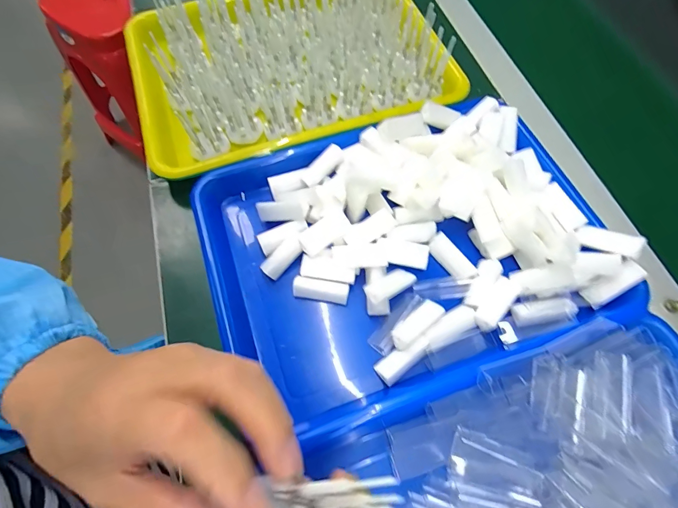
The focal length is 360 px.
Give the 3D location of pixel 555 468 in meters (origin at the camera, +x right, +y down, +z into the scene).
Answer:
(0.141, 0.139, 0.237)

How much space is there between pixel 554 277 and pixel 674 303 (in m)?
0.113

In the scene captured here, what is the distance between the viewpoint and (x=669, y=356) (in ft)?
0.864

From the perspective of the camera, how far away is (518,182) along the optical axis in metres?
0.321

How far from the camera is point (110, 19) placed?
906 mm

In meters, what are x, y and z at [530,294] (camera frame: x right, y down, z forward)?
(0.158, 0.033, 0.301)

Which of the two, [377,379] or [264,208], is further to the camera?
[264,208]

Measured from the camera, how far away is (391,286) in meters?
0.302

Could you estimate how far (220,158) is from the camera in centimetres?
34.0

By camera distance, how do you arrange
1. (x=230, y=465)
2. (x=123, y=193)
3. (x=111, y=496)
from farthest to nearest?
(x=123, y=193) > (x=111, y=496) > (x=230, y=465)

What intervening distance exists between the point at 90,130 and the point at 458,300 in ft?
4.680

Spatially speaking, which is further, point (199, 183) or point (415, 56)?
point (415, 56)

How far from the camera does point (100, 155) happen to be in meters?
1.294

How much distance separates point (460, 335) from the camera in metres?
0.287

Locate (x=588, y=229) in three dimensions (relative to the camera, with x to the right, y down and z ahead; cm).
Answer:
(21.2, -2.1, 31.1)

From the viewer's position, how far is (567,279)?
0.291 m

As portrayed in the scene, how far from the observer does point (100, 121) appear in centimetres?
112.6

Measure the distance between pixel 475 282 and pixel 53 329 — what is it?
0.986 feet

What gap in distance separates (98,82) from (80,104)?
227mm

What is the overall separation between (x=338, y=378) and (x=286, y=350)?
47 mm

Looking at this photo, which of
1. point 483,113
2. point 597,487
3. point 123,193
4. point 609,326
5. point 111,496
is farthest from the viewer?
point 123,193

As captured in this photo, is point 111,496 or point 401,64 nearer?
point 111,496

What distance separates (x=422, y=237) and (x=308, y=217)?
0.105 meters
